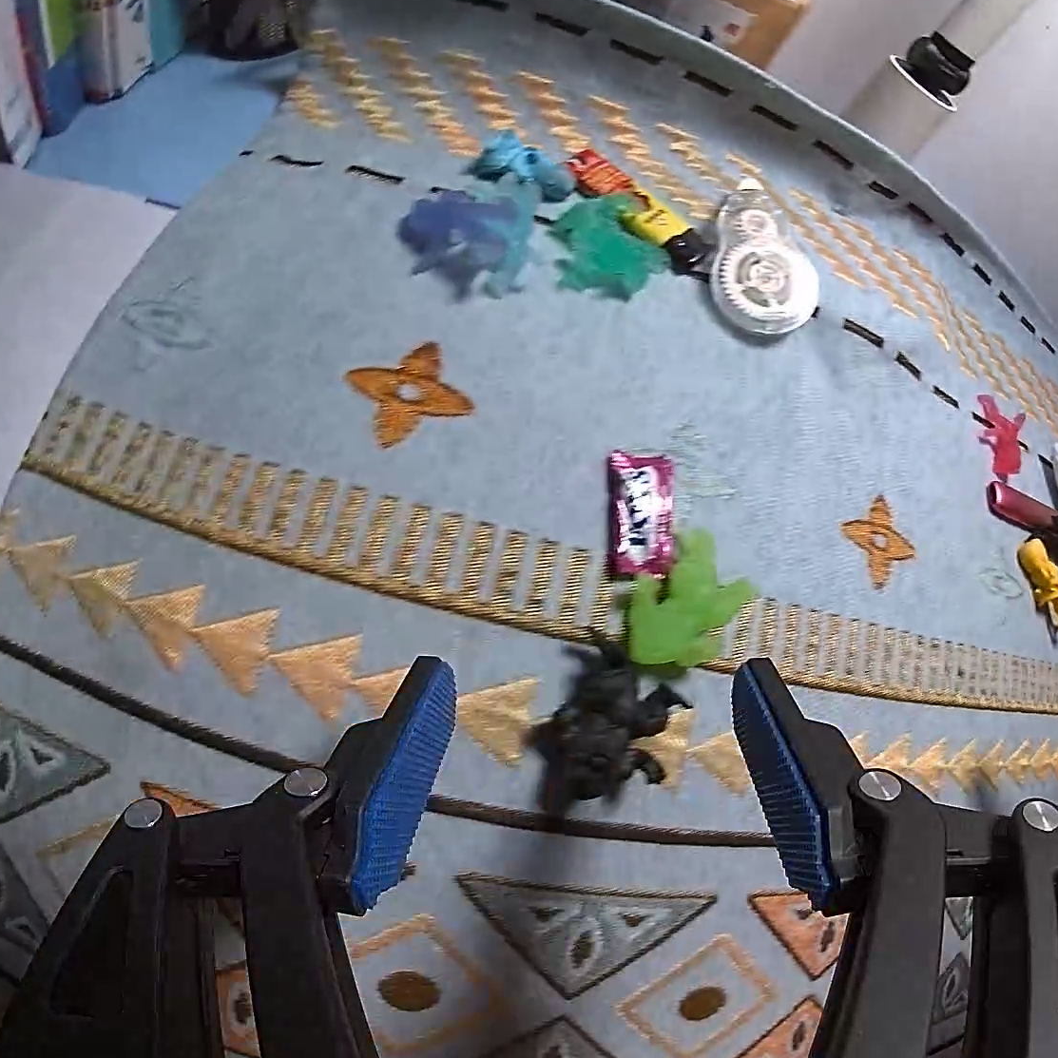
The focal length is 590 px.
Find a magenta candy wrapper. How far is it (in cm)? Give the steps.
Location: (641, 510)
Opposite edges: (640, 454), (640, 573)
Span in pixels = 573 - 454 = 119 px
Real span ≈ 4.3 cm
Depth = focal length × real span / span in pixels = 590 × 4.3 / 119 = 21.3 cm
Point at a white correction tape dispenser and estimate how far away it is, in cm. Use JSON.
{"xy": [761, 266], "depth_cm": 23.6}
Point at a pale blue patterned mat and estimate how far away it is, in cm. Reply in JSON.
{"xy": [234, 418], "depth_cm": 16.9}
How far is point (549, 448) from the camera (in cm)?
20.1
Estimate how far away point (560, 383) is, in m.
0.211
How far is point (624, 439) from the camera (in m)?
0.211
